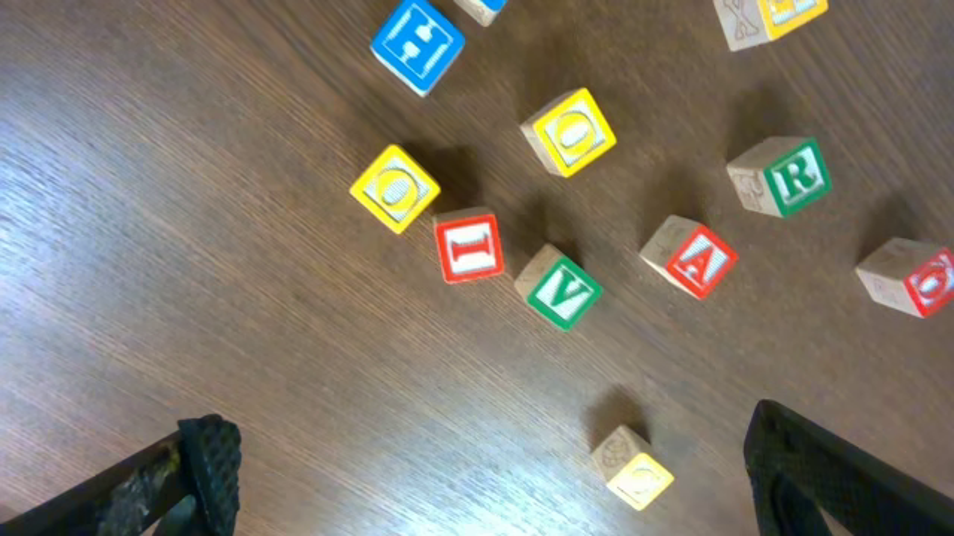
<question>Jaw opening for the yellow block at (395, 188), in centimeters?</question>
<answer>3.1</answer>
